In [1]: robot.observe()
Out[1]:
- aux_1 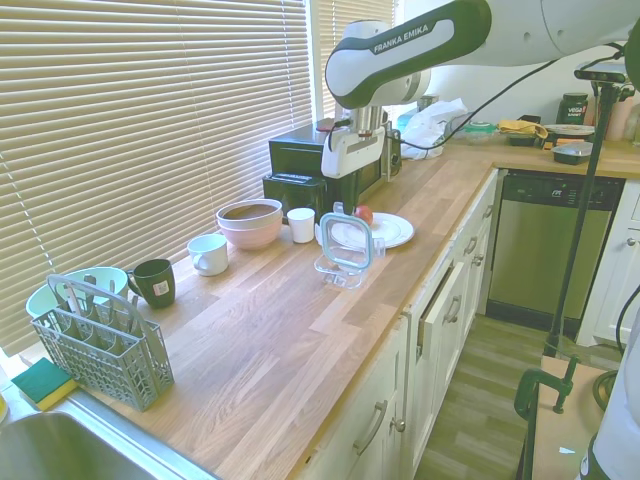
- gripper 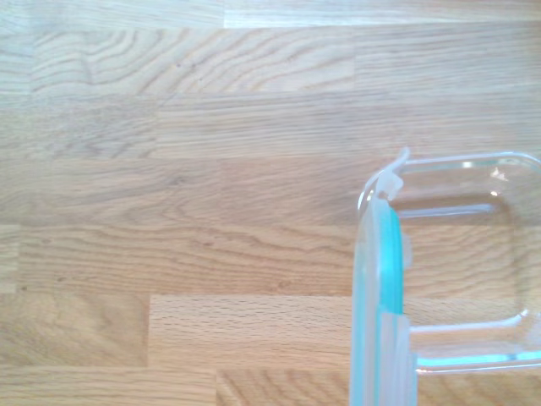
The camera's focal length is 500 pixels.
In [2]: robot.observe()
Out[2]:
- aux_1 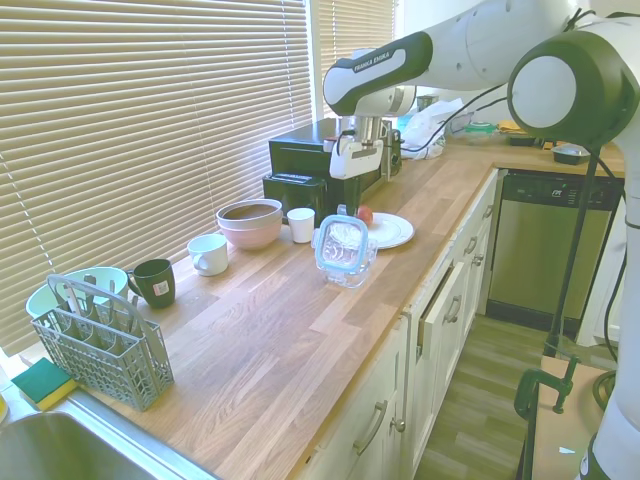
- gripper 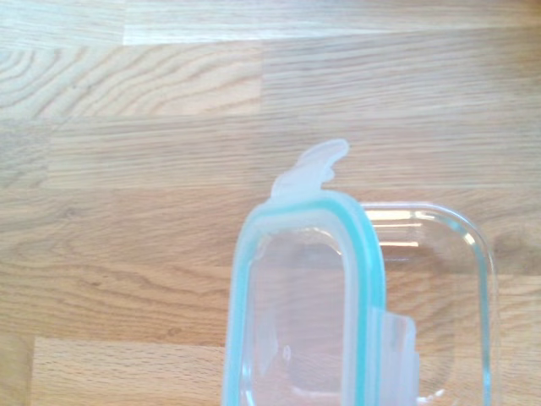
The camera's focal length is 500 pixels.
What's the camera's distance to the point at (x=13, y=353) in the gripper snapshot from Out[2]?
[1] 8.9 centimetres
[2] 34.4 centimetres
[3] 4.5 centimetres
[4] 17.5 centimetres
[2] 34.4 centimetres
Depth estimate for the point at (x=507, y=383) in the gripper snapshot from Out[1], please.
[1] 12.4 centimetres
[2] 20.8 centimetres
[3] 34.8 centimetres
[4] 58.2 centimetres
[3] 34.8 centimetres
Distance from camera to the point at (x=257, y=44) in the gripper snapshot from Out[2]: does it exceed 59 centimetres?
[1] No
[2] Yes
[1] No
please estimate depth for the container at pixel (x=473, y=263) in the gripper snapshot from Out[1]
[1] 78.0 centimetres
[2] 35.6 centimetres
[2] 35.6 centimetres
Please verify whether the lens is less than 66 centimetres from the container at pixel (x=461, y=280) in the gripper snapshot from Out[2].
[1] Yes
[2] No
[1] Yes
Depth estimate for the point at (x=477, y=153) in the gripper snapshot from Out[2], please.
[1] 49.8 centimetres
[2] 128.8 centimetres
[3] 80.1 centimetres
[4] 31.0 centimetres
[4] 31.0 centimetres
